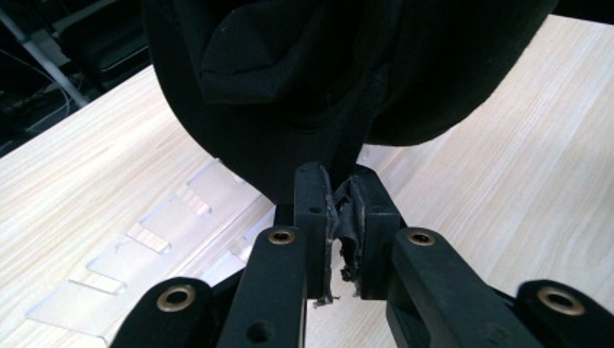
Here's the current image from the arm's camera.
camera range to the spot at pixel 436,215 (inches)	10
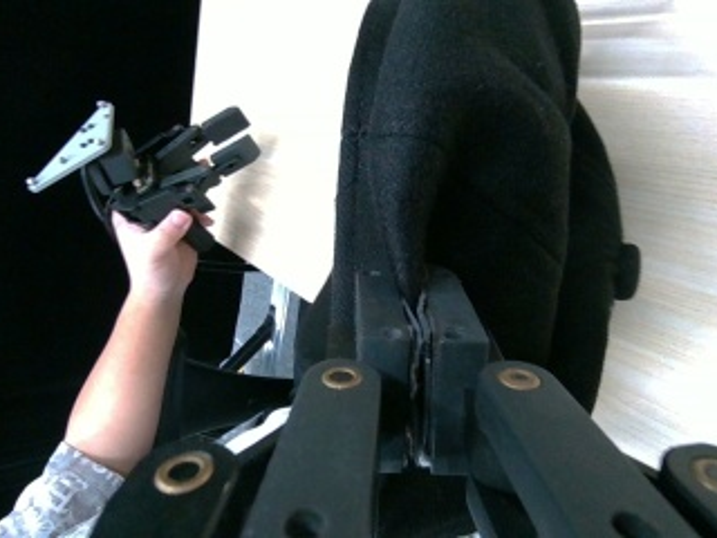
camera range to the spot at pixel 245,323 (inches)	66
